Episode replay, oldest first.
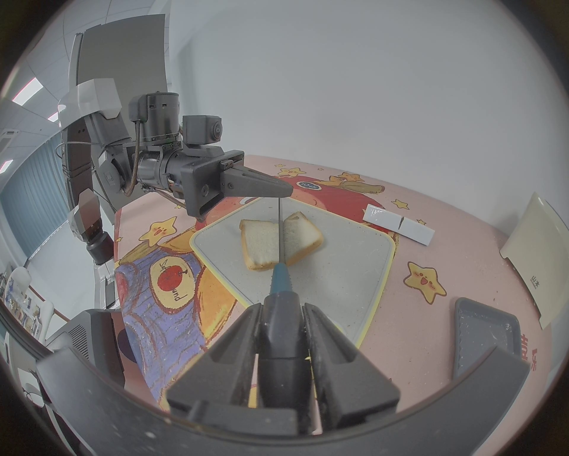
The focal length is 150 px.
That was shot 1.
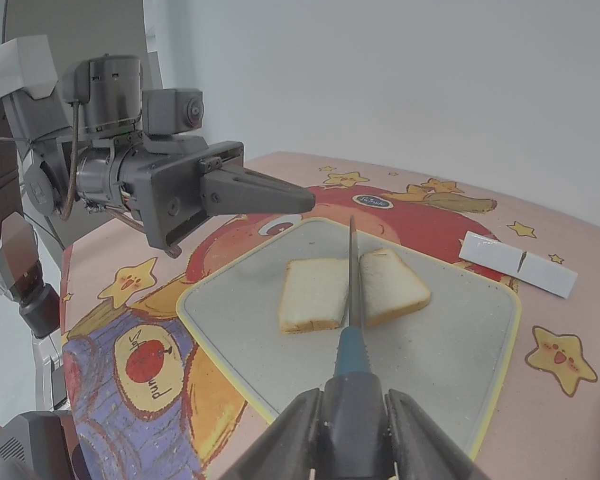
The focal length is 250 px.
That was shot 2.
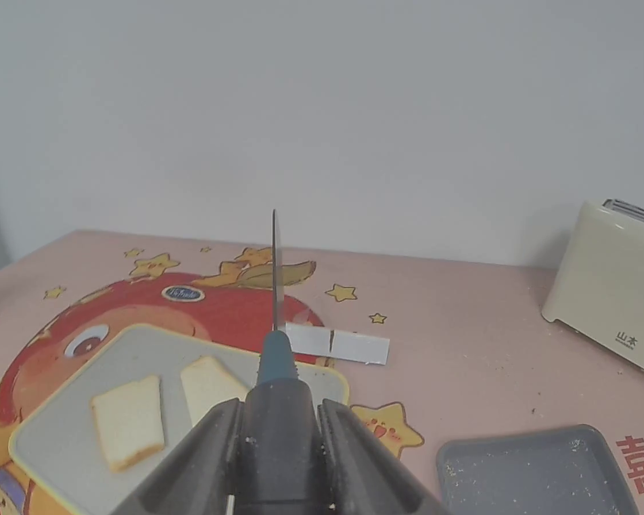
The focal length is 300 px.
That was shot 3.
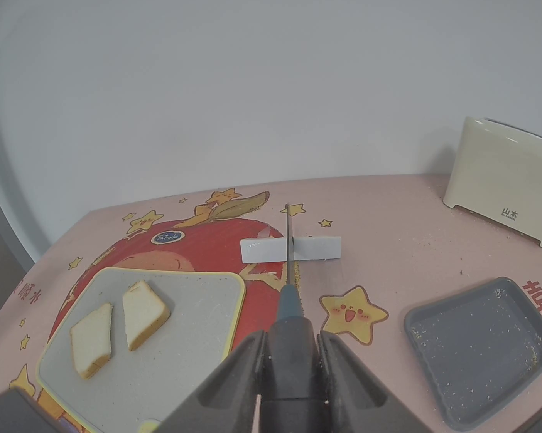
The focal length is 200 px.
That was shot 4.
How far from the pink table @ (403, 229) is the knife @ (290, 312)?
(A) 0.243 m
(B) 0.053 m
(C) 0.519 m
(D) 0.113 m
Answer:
(A) 0.243 m
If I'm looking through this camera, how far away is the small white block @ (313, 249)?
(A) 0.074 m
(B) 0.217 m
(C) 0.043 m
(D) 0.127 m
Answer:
(B) 0.217 m
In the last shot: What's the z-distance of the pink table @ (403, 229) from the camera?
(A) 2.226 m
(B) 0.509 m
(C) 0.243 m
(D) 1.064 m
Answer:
(C) 0.243 m
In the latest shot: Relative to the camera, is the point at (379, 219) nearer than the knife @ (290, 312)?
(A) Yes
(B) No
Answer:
(B) No
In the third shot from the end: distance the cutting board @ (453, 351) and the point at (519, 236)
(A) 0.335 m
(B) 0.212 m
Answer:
(B) 0.212 m
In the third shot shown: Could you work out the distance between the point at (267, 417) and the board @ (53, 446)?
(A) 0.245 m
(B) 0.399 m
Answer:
(A) 0.245 m
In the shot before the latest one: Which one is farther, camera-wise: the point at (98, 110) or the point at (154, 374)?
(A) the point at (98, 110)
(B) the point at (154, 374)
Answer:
(A) the point at (98, 110)
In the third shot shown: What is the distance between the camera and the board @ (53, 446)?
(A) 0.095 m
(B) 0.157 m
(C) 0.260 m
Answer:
(B) 0.157 m
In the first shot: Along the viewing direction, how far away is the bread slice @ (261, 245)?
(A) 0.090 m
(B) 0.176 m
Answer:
(B) 0.176 m
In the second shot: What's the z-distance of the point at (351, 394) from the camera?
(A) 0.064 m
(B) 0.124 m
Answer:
(A) 0.064 m
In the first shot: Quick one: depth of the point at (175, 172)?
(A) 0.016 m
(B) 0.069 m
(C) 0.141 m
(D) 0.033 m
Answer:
(C) 0.141 m
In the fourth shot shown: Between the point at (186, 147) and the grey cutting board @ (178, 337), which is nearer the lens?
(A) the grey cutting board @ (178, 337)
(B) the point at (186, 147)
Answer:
(A) the grey cutting board @ (178, 337)
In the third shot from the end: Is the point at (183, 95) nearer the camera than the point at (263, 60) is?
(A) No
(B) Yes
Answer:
(B) Yes
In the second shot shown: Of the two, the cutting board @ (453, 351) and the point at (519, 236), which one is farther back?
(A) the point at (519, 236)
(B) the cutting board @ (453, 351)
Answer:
(A) the point at (519, 236)
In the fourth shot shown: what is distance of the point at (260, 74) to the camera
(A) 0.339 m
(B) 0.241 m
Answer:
(A) 0.339 m
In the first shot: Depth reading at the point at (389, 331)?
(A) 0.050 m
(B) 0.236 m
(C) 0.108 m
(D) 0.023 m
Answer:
(C) 0.108 m
